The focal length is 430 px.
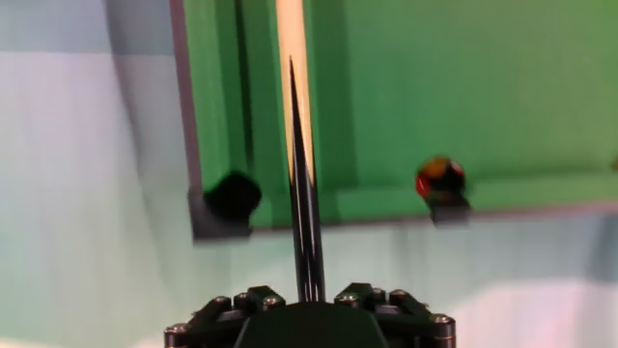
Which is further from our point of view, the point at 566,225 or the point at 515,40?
the point at 566,225

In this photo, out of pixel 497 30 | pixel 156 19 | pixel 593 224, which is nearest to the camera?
pixel 497 30

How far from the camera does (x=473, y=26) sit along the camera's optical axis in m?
0.295

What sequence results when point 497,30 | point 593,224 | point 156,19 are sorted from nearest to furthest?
point 497,30
point 156,19
point 593,224

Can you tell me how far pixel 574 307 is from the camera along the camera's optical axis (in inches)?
16.10

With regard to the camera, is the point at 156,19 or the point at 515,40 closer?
the point at 515,40

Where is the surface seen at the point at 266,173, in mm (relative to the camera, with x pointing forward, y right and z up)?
(312, -33, 5)

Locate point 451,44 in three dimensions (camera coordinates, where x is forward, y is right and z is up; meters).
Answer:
(0.296, 0.094, 0.091)

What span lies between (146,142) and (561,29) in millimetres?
334

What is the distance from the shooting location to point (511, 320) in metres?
0.411

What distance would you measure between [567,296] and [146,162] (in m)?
0.402

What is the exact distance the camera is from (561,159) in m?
0.314

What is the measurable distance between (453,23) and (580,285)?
27.8 cm

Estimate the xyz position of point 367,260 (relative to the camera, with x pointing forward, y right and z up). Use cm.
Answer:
(40.1, 5.0, -7.4)

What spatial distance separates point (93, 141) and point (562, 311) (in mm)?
453

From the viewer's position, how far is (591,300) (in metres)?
0.408

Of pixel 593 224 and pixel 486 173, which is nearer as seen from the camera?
pixel 486 173

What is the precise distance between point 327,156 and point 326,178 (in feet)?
0.050

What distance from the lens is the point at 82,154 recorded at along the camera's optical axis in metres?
0.380

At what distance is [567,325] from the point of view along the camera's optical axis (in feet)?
1.349

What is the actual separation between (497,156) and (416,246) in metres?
0.129

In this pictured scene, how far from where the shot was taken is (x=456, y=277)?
405 millimetres

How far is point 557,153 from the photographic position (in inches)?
12.31
